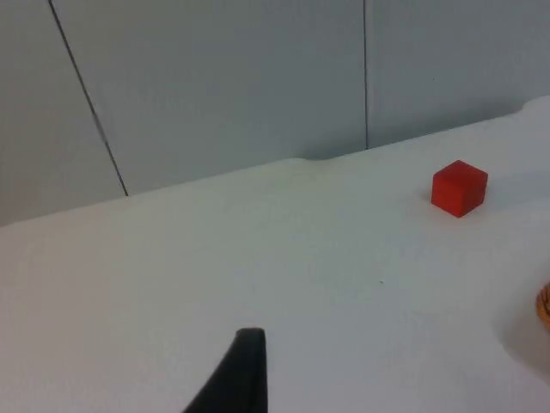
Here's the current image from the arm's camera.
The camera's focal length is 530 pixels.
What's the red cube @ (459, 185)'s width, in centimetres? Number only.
7.6
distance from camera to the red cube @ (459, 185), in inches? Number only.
26.5
